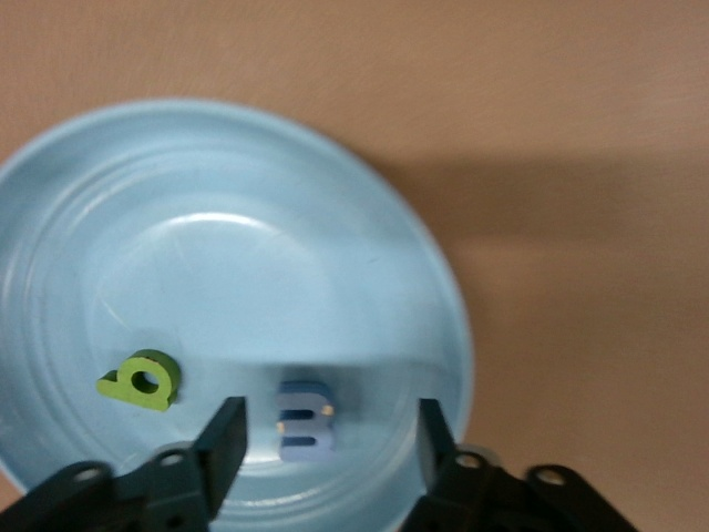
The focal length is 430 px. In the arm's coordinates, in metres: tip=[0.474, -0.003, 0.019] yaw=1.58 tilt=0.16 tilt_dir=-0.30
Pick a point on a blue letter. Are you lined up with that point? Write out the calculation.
Blue letter: pixel (305, 419)
Spot straight below the gripper: (334, 412)
Error right in the picture ~ -0.012 m
Error up in the picture ~ -0.002 m
Picture right, in the arm's axes = (cos(yaw), sin(yaw)) = (cos(1.58), sin(1.58)) = (-0.009, 1.000)
Picture up, in the arm's axes = (-sin(yaw), cos(yaw)) = (-1.000, -0.009)
Move = error right * picture right + error up * picture up = -0.012 * (-0.009, 1.000) + (-0.002) * (-1.000, -0.009) = (0.002, -0.012) m
New position = tip + move = (0.474, -0.003) + (0.002, -0.012) = (0.476, -0.015) m
Length of the move = sqrt(0.002**2 + (-0.012)**2) = 0.012 m
Lined up (within 0.02 m)? 0.012 < 0.02, so yes
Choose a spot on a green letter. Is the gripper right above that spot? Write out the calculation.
Green letter: pixel (140, 379)
Spot straight below the gripper: (334, 412)
Error right in the picture ~ -0.082 m
Error up in the picture ~ 0.014 m
Picture right, in the arm's axes = (cos(yaw), sin(yaw)) = (cos(1.58), sin(1.58)) = (-0.009, 1.000)
Picture up, in the arm's axes = (-sin(yaw), cos(yaw)) = (-1.000, -0.009)
Move = error right * picture right + error up * picture up = -0.082 * (-0.009, 1.000) + 0.014 * (-1.000, -0.009) = (-0.013, -0.082) m
New position = tip + move = (0.474, -0.003) + (-0.013, -0.082) = (0.461, -0.085) m
Length of the move = sqrt((-0.013)**2 + (-0.082)**2) = 0.083 m
Lined up (within 0.02 m)? 0.083 >= 0.02, so no
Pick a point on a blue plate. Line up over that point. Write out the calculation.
Blue plate: pixel (366, 222)
Spot straight below the gripper: (334, 412)
Error right in the picture ~ 0.015 m
Error up in the picture ~ 0.079 m
Picture right, in the arm's axes = (cos(yaw), sin(yaw)) = (cos(1.58), sin(1.58)) = (-0.009, 1.000)
Picture up, in the arm's axes = (-sin(yaw), cos(yaw)) = (-1.000, -0.009)
Move = error right * picture right + error up * picture up = 0.015 * (-0.009, 1.000) + 0.079 * (-1.000, -0.009) = (-0.079, 0.014) m
New position = tip + move = (0.474, -0.003) + (-0.079, 0.014) = (0.395, 0.011) m
Length of the move = sqrt((-0.079)**2 + 0.014**2) = 0.080 m
Lined up already (within 0.02 m)? 0.080 >= 0.02, so no
